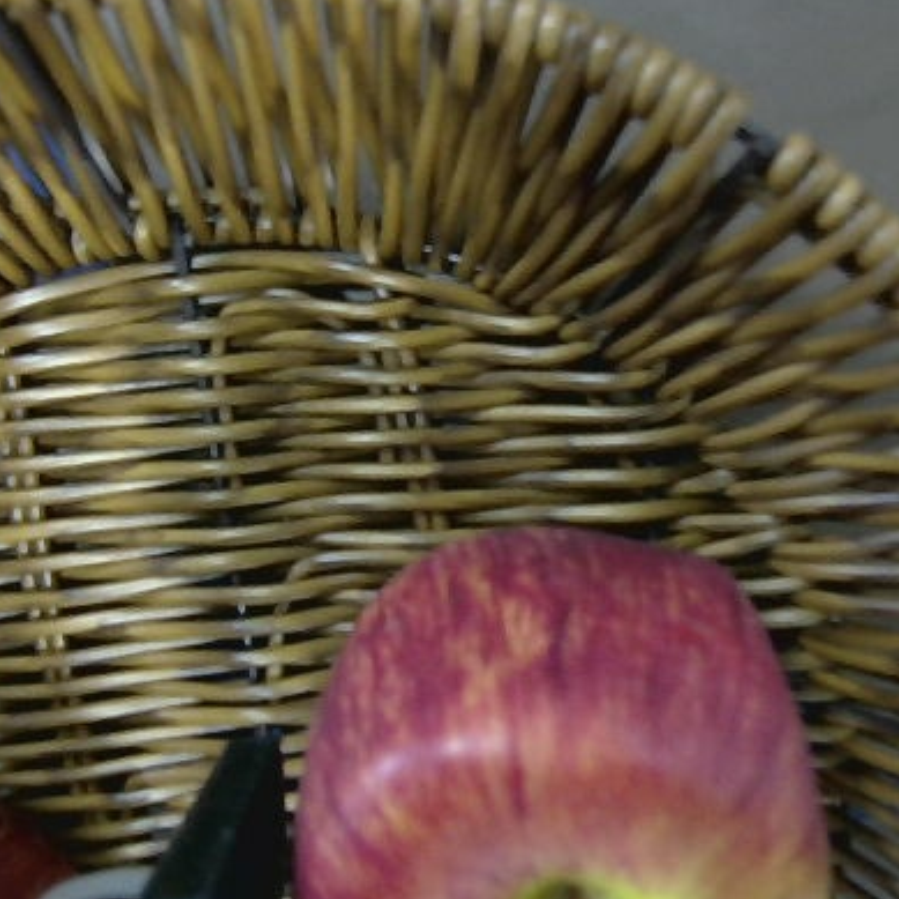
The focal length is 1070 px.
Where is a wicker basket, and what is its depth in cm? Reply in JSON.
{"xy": [447, 324], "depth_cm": 15.8}
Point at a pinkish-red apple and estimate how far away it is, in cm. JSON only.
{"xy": [555, 743], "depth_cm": 11.1}
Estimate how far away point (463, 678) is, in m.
0.115
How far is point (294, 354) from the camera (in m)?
0.160
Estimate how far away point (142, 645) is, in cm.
16.9
